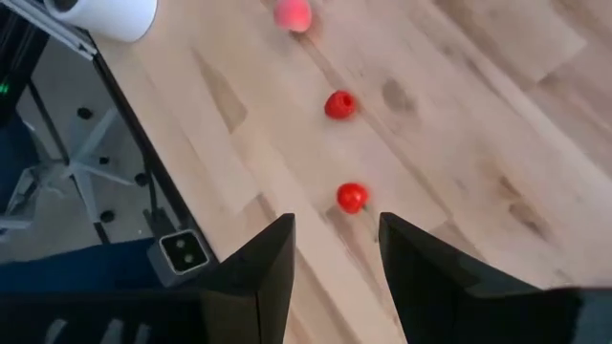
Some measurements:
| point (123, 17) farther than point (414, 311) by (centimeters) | 27.1 |
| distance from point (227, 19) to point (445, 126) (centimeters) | 24.2 |
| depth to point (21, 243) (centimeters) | 213.0 |
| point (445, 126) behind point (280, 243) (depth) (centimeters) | 15.6 |
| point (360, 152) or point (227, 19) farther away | point (227, 19) |
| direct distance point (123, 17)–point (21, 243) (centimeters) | 261.7 |
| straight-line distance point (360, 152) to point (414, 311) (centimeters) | 19.5 |
